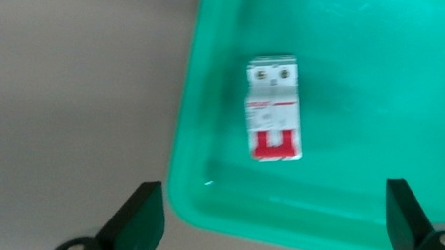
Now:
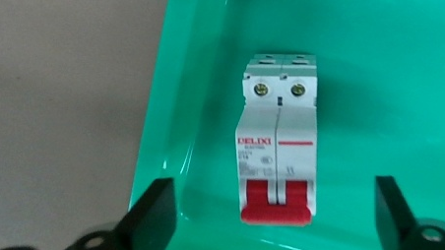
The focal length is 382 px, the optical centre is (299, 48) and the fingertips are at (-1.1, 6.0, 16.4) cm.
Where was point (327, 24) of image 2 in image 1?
[302, 33]
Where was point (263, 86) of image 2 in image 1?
[261, 72]
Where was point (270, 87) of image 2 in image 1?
[266, 73]
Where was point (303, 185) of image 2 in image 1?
[292, 131]
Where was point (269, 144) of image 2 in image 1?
[268, 105]
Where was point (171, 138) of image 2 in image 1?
[200, 116]
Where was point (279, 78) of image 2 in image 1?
[271, 67]
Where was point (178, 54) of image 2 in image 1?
[203, 57]
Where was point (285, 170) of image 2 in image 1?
[279, 123]
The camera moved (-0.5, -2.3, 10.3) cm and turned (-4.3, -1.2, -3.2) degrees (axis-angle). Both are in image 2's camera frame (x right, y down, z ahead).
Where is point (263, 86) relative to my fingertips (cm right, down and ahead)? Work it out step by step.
Match in image 1: (261, 72)
Lens distortion: small
With the camera's turn undone = (261, 72) rotated by (4.3, 1.2, 3.2) degrees = (269, 41)
Parallax in y = 41 - 86 = -45 px
Pixels from centre = 41 - 48 = -7 px
Depth = (focal length · move down - pixels from centre · move ahead) / parallax = (382 · (-2.3) - (-7) · 10.3) / (-45) = (-878.6 - (-72.1)) / (-45) = -806.5 / (-45) = 17.9 cm
Right of the camera = (x - centre x) · depth / focal length = (263 - 299) · 17.9 / 382 = -1.7 cm
Down from the camera = (y - centre y) · depth / focal length = (86 - 48) · 17.9 / 382 = 1.8 cm
Offset = (right, down, depth) - fingertips = (-1.7, 1.8, 17.9) - (-1.1, 6.0, 16.4) = (-0.6, -4.2, 1.5) cm
Between the fingers? no
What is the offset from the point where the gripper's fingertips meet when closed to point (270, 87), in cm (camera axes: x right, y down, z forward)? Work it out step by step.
Match in image 1: (266, 73)
Lens distortion: small
With the camera's turn undone = (266, 73) rotated by (4.3, 1.2, 3.2) degrees = (274, 43)
Parallax in y = 43 - 87 = -44 px
Pixels from centre = 43 - 48 = -5 px
Depth = (focal length · move down - pixels from centre · move ahead) / parallax = (382 · (-2.3) - (-5) · 10.3) / (-44) = (-878.6 - (-51.5)) / (-44) = -827.1 / (-44) = 18.8 cm
Right of the camera = (x - centre x) · depth / focal length = (270 - 299) · 18.8 / 382 = -1.4 cm
Down from the camera = (y - centre y) · depth / focal length = (87 - 48) · 18.8 / 382 = 1.9 cm
Offset = (right, down, depth) - fingertips = (-1.4, 1.9, 18.8) - (-1.1, 6.0, 16.4) = (-0.3, -4.1, 2.4) cm
Between the fingers? no
